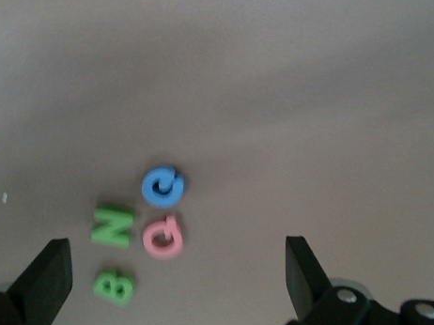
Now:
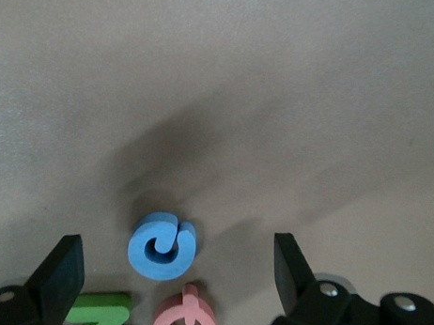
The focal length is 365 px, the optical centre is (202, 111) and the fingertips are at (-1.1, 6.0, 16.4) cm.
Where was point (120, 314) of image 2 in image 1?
[127, 218]
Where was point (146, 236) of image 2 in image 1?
[154, 176]
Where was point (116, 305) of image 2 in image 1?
[126, 213]
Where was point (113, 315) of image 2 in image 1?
[122, 218]
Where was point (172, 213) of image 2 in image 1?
[171, 167]
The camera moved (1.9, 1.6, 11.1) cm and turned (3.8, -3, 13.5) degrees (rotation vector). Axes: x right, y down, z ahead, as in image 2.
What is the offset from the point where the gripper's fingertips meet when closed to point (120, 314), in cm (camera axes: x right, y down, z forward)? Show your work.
Match in image 1: (127, 218)
Lens distortion: small
Without the rotation = (127, 218) rotated by (-3.8, 3, -13.5) degrees = (175, 256)
Parallax in y = 256 - 314 = -58 px
Pixels from centre = 256 - 111 = 145 px
Depth = (focal length × move down - pixels from centre × move ahead) / parallax = (365 × 1.6 - 145 × 11.1) / (-58) = (584 - 1609.5) / (-58) = -1025.5 / (-58) = 17.7 cm
Right of the camera = (x - centre x) × depth / focal length = (120 - 202) × 17.7 / 365 = -4.0 cm
Down from the camera = (y - centre y) × depth / focal length = (314 - 111) × 17.7 / 365 = 9.8 cm
From the fingertips = (right, down, depth) - fingertips = (-4.0, 9.8, 17.7) - (-1.1, 6.0, 16.4) = (-2.9, 3.8, 1.3) cm
Between the fingers? no
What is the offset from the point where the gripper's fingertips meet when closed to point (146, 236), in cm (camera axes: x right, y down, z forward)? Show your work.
Match in image 1: (154, 176)
Lens distortion: small
Without the rotation = (154, 176) rotated by (-3.8, 3, -13.5) degrees = (192, 208)
Parallax in x = 192 - 146 = 46 px
Pixels from centre = 192 - 202 = -10 px
Depth = (focal length × move right - pixels from centre × move ahead) / parallax = (365 × 1.9 - (-10) × 11.1) / 46 = (693.5 - (-111)) / 46 = 804.5 / 46 = 17.5 cm
Right of the camera = (x - centre x) × depth / focal length = (146 - 202) × 17.5 / 365 = -2.7 cm
Down from the camera = (y - centre y) × depth / focal length = (236 - 111) × 17.5 / 365 = 6.0 cm
From the fingertips = (right, down, depth) - fingertips = (-2.7, 6.0, 17.5) - (-1.1, 6.0, 16.4) = (-1.6, 0.0, 1.1) cm
Between the fingers? maybe
